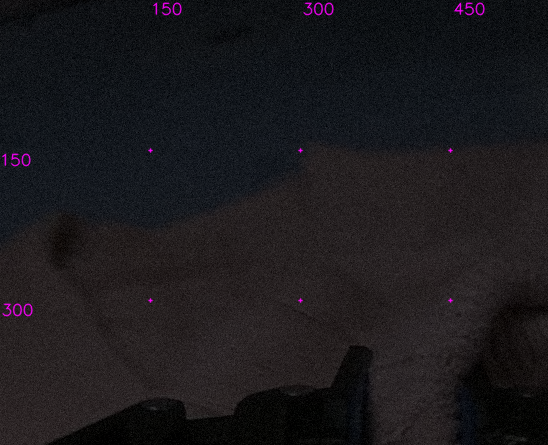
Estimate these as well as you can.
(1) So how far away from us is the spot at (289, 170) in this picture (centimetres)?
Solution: 33.9
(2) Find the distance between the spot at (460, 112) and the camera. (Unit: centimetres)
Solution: 36.0
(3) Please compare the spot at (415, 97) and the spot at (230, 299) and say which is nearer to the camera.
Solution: spot at (230, 299)
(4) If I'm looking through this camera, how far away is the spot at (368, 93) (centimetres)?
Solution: 40.2
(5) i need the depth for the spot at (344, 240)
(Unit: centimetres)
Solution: 27.1
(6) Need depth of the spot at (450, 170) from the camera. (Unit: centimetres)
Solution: 29.5
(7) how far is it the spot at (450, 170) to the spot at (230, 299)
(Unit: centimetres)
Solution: 12.4
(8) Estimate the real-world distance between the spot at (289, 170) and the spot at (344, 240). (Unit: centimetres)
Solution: 8.0
